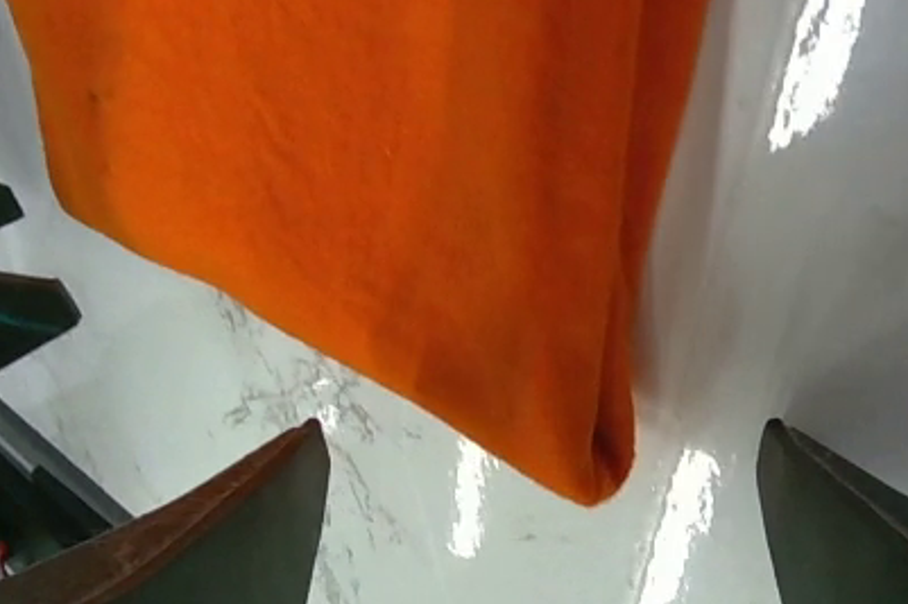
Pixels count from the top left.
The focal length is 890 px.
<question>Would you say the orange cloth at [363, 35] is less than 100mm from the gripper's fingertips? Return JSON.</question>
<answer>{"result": true}</answer>
